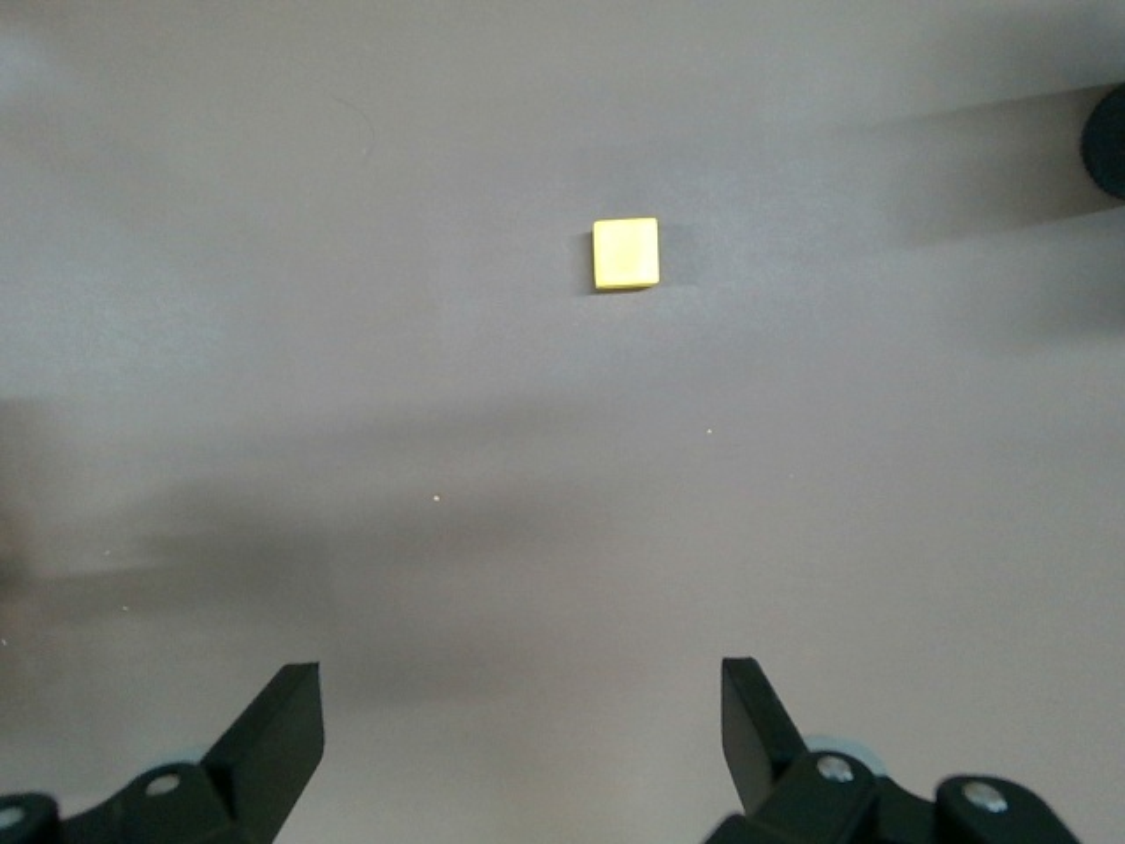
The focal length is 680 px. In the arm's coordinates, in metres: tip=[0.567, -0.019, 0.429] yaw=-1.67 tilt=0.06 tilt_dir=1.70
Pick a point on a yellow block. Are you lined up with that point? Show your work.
Yellow block: pixel (626, 250)
Where the gripper would land: (577, 431)
Error right in the picture ≈ 0.040 m
Error up in the picture ≈ 0.145 m
Picture right, in the arm's axes = (cos(yaw), sin(yaw)) = (cos(-1.67), sin(-1.67)) = (-0.099, -0.995)
Picture up, in the arm's axes = (-sin(yaw), cos(yaw)) = (0.995, -0.099)
Move = error right * picture right + error up * picture up = 0.040 * (-0.099, -0.995) + 0.145 * (0.995, -0.099) = (0.140, -0.054) m
New position = tip + move = (0.567, -0.019) + (0.140, -0.054) = (0.707, -0.073) m
Length of the move = sqrt(0.140^2 + (-0.054)^2) = 0.150 m
Lined up (within 0.02 m)? 0.150 >= 0.02, so no
